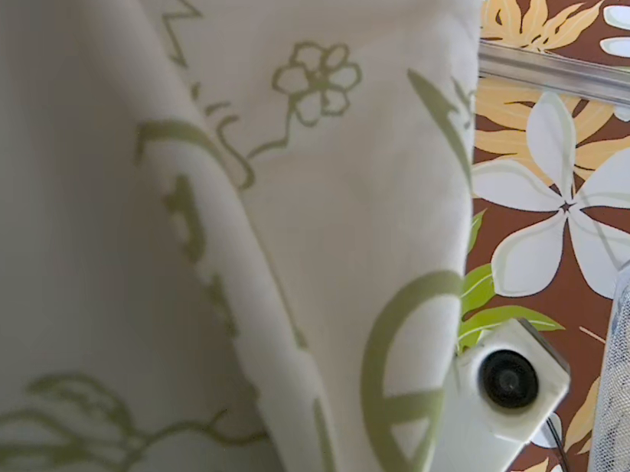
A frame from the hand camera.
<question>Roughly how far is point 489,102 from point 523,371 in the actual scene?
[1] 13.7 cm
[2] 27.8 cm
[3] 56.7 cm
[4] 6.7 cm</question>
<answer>[3]</answer>
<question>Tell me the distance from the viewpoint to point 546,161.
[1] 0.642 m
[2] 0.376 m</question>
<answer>[1]</answer>
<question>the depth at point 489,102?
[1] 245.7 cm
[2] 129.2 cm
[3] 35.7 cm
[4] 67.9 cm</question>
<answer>[4]</answer>
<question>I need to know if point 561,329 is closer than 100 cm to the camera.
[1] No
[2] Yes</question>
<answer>[2]</answer>
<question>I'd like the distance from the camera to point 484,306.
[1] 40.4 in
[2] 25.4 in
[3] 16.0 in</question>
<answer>[2]</answer>
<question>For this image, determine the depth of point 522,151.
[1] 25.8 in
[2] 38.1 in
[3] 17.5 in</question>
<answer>[1]</answer>
